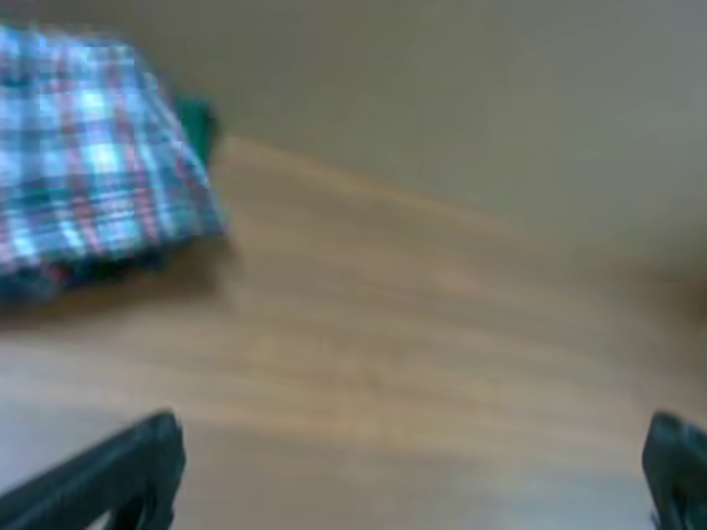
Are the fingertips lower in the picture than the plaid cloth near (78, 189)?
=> Yes.
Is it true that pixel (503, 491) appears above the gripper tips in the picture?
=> No.
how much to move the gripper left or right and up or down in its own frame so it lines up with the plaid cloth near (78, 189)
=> Go 23.4 cm left and 2.3 cm down.
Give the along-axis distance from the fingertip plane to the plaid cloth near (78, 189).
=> Approx. 24.3 cm.
